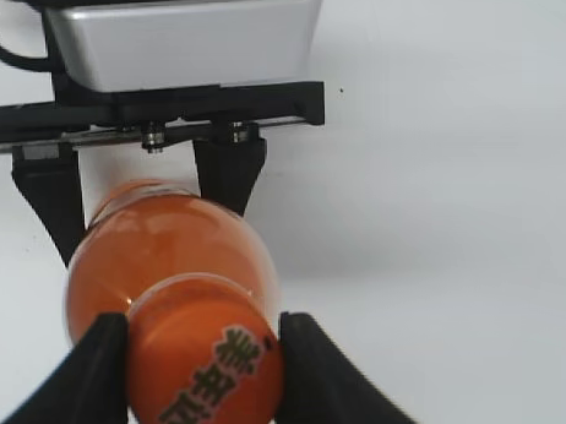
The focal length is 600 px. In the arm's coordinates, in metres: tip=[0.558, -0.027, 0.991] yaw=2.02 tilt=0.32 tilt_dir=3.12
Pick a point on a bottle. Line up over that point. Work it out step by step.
Bottle: pixel (166, 257)
Where the gripper would land: (205, 362)
Error right in the picture ≈ -0.005 m
Error up in the picture ≈ 0.017 m
Picture right, in the arm's axes = (cos(yaw), sin(yaw)) = (cos(2.02), sin(2.02)) = (-0.434, 0.901)
Picture up, in the arm's axes = (-sin(yaw), cos(yaw)) = (-0.901, -0.434)
Move = error right × picture right + error up × picture up = -0.005 × (-0.434, 0.901) + 0.017 × (-0.901, -0.434) = (-0.013, -0.012) m
New position = tip + move = (0.558, -0.027) + (-0.013, -0.012) = (0.545, -0.039) m
Length of the move = √((-0.013)² + (-0.012)²) = 0.018 m
Lined up before the move (within 0.02 m)? 0.018 < 0.02, so yes
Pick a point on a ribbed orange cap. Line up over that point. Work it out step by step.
Ribbed orange cap: pixel (203, 358)
Where the gripper would land: (205, 362)
Error right in the picture ≈ -0.003 m
Error up in the picture ≈ 0.007 m
Picture right, in the arm's axes = (cos(yaw), sin(yaw)) = (cos(2.02), sin(2.02)) = (-0.434, 0.901)
Picture up, in the arm's axes = (-sin(yaw), cos(yaw)) = (-0.901, -0.434)
Move = error right × picture right + error up × picture up = -0.003 × (-0.434, 0.901) + 0.007 × (-0.901, -0.434) = (-0.005, -0.006) m
New position = tip + move = (0.558, -0.027) + (-0.005, -0.006) = (0.553, -0.033) m
Length of the move = √((-0.005)² + (-0.006)²) = 0.008 m
Lined up before the move (within 0.02 m)? 0.008 < 0.02, so yes
